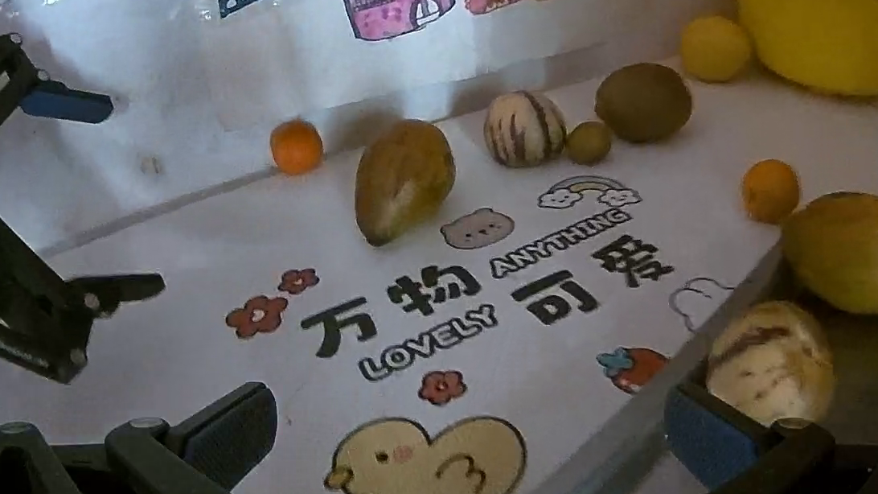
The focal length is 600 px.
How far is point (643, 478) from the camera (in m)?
0.194
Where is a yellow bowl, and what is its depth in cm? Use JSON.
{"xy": [833, 35], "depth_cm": 38.6}
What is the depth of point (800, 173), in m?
0.346
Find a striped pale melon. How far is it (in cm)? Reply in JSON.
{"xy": [769, 360], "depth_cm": 17.8}
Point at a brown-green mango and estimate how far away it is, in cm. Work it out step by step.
Location: (402, 179)
Opposite edges: (355, 205), (450, 148)
Size in pixels = sqrt((450 - 355)^2 + (205 - 148)^2) = 111 px
Actual size: about 6.0 cm
Depth = focal length * actual size / size in pixels = 600 * 6.0 / 111 = 32.4 cm
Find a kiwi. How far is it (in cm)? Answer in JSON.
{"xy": [644, 104], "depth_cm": 37.5}
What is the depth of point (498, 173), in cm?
38.1
